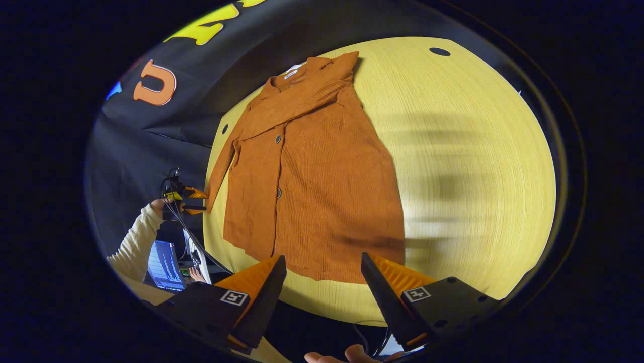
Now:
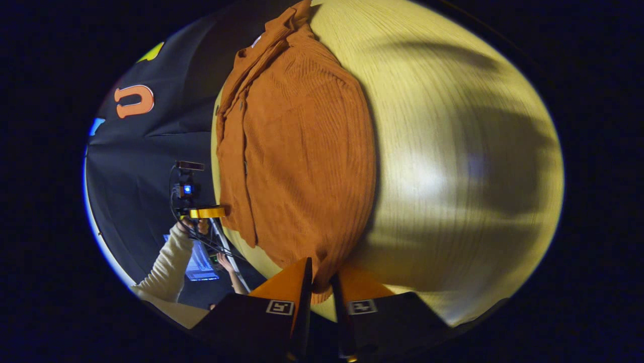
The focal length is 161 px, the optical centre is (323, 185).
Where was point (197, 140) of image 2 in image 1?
[192, 153]
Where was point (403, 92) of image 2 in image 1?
[411, 165]
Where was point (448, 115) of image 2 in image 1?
[430, 179]
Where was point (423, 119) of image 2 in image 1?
[419, 180]
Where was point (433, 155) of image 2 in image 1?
[421, 197]
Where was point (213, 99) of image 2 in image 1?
[220, 115]
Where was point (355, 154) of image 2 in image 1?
[384, 195]
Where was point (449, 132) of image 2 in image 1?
[430, 187]
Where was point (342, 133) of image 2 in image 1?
[378, 183]
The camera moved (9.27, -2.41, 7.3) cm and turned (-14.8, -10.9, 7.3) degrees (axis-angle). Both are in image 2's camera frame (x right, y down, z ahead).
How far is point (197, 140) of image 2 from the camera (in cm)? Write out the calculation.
Same point in image 1: (192, 153)
Lens distortion: too large to triangulate
Depth by eye ≈ 73.6 cm
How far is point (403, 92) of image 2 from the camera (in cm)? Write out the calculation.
Same point in image 1: (411, 165)
Lens distortion: too large to triangulate
Depth by eye ≈ 7.7 cm
